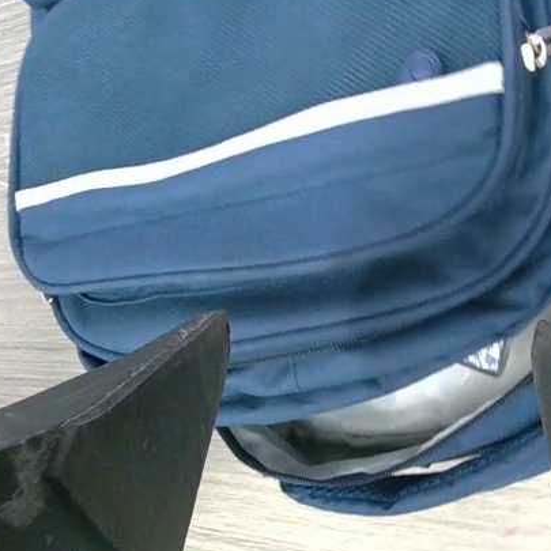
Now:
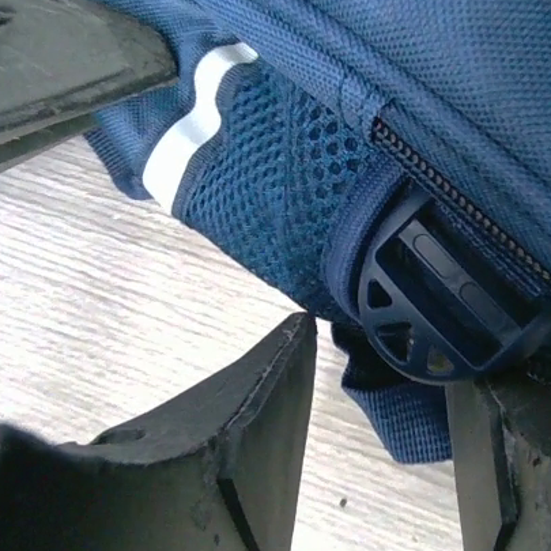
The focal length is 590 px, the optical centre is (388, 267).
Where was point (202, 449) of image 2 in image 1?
on the gripper
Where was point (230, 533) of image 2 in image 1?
on the gripper
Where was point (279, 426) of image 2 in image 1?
on the gripper
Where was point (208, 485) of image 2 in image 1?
on the gripper
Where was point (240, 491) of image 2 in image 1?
on the gripper
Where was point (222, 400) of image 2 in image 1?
on the gripper
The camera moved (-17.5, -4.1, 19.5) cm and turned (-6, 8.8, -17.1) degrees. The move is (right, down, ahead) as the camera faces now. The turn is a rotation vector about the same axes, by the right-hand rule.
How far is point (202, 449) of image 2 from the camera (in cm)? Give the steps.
Same point in image 1: it moves with the camera, so can't triangulate
Depth by eye: about 6.7 cm
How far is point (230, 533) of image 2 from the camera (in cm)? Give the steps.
Same point in image 1: it moves with the camera, so can't triangulate
Depth by eye: about 7.1 cm
